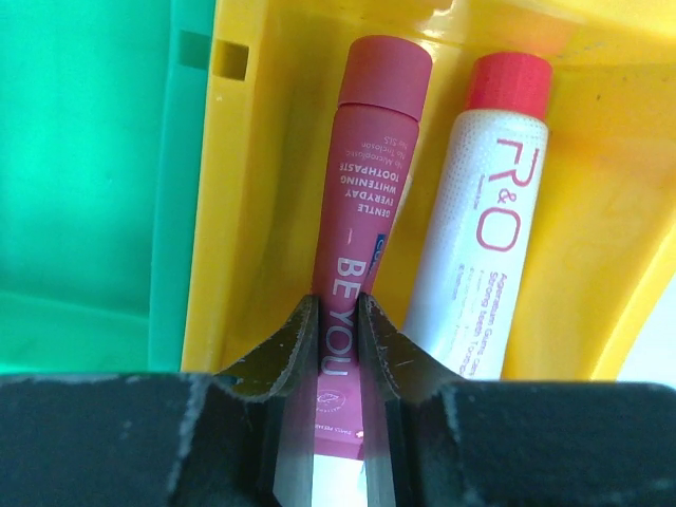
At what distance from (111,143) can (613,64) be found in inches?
7.09

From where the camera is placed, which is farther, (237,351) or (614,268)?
(237,351)

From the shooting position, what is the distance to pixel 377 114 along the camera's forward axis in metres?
0.125

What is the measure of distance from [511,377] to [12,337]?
18.8cm

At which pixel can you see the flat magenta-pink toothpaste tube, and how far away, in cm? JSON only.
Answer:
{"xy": [370, 180], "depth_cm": 13.0}

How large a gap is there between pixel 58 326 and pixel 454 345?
0.514 ft

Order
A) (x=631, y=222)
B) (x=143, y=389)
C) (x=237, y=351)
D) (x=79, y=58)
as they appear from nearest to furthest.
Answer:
(x=143, y=389)
(x=631, y=222)
(x=237, y=351)
(x=79, y=58)

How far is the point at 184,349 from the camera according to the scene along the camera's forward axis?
0.109m

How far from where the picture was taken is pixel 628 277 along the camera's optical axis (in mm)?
108

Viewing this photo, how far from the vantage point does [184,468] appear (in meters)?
0.030

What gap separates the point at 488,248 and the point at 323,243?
5.4 cm

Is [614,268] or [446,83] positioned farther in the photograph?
[446,83]

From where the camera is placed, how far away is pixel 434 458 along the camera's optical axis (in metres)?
0.038

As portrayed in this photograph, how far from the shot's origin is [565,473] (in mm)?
30

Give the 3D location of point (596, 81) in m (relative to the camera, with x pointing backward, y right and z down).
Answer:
(-0.126, 0.078, -0.054)

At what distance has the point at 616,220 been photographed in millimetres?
114

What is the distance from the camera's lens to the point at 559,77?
138 mm

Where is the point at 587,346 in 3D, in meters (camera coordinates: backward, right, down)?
(-0.116, 0.069, 0.026)
